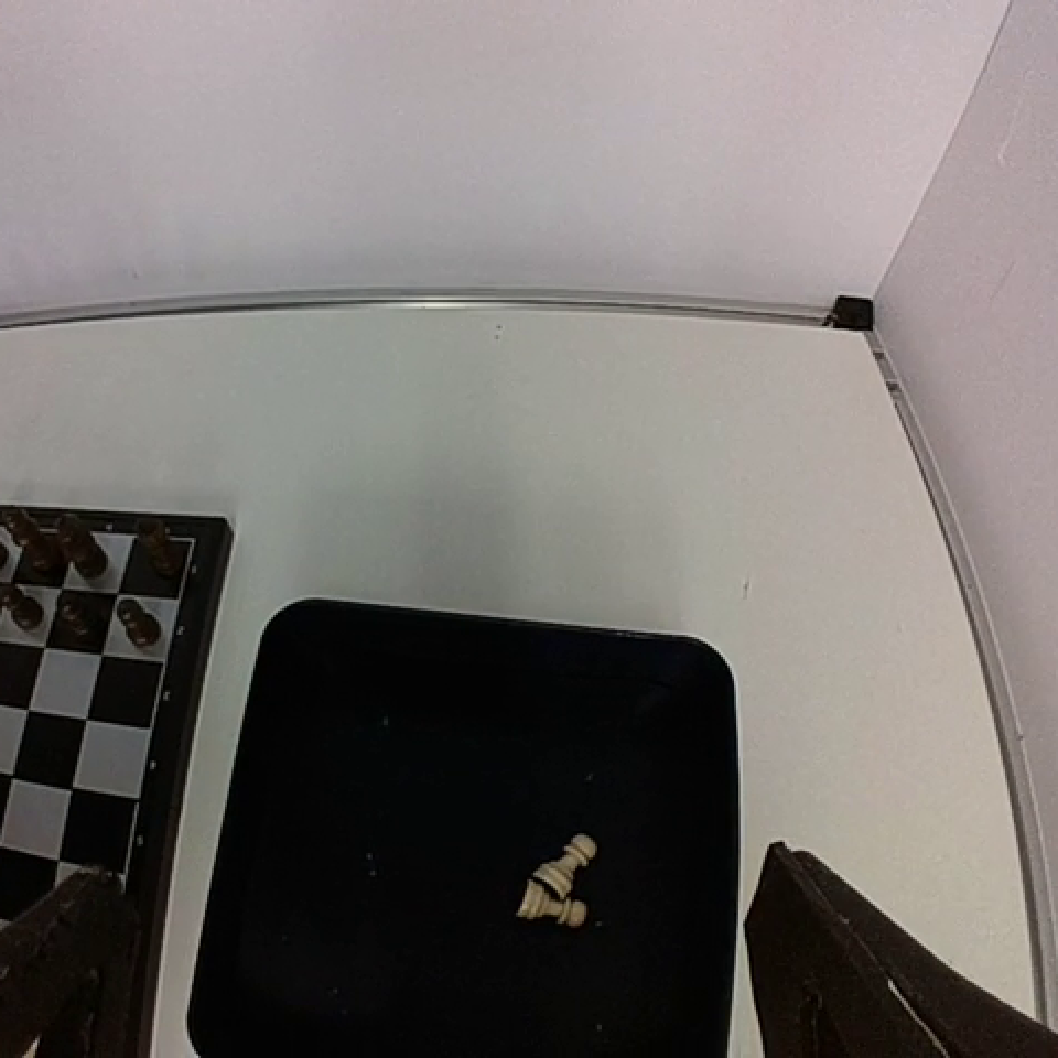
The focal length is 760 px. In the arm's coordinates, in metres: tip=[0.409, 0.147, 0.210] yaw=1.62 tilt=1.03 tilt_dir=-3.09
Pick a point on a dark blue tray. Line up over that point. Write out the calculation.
Dark blue tray: at (419, 730)
Spot straight below the gripper: (443, 946)
Error right in the image ≈ -0.008 m
Error up in the image ≈ 0.094 m
Image right, in the arm's axes = (cos(yaw), sin(yaw)) = (cos(1.62), sin(1.62)) = (-0.049, 0.999)
Image up, in the arm's axes = (-sin(yaw), cos(yaw)) = (-0.999, -0.049)
Move = error right × image right + error up × image up = -0.008 × (-0.049, 0.999) + 0.094 × (-0.999, -0.049) = (-0.094, -0.013) m
New position = tip + move = (0.409, 0.147) + (-0.094, -0.013) = (0.315, 0.134) m
Distance to move = √((-0.094)² + (-0.013)²) = 0.095 m
Lined up to begin with (within 0.02 m)? 0.095 ≥ 0.02, so no
